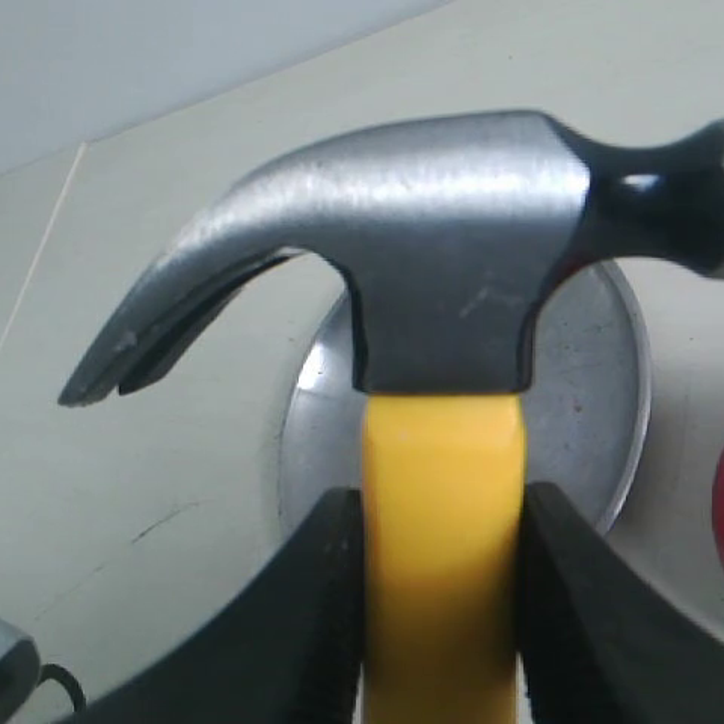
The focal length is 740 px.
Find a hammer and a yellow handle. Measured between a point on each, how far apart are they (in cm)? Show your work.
Hammer: pixel (453, 222), depth ≈ 8.6 cm
Yellow handle: pixel (442, 456), depth ≈ 9.4 cm
Difference in the image plane ≈ 2.8 cm
Depth difference = 9.4 - 8.6 = 0.8 cm
Distance = √(difference in the image plane² + depth difference²) = √(2.8² + 0.8²) = 2.9 cm
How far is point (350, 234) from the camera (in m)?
0.088
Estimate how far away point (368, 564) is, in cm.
9.9
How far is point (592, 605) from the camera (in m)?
0.081
